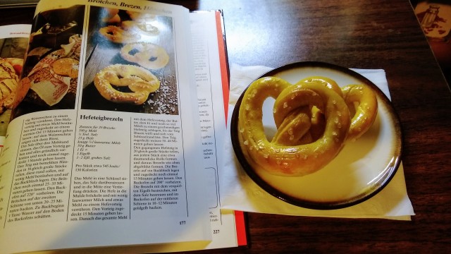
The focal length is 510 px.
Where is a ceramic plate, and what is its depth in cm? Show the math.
Pixel: (347, 165)
Opposite edges: (232, 134), (399, 161)
Span in pixels = sqrt((399 - 232)^2 + (161 - 134)^2) = 169 px
Actual span ≈ 16.8 cm
Depth = focal length * actual span / span in pixels = 510 * 16.8 / 169 = 50.7 cm
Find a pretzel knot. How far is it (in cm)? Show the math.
Pixel: (303, 123)
Opposite edges: (239, 139), (376, 104)
Span in pixels = sqrt((376 - 239)^2 + (139 - 104)^2) = 141 px
Actual span ≈ 13.8 cm
Depth = focal length * actual span / span in pixels = 510 * 13.8 / 141 = 49.9 cm
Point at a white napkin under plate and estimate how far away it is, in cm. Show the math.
Pixel: (271, 204)
Opposite edges: (225, 144), (412, 209)
Span in pixels = sqrt((412 - 225)^2 + (209 - 144)^2) = 198 px
Actual span ≈ 19.5 cm
Depth = focal length * actual span / span in pixels = 510 * 19.5 / 198 = 50.2 cm
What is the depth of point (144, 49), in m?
0.59
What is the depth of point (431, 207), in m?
0.50
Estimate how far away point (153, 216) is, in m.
0.49
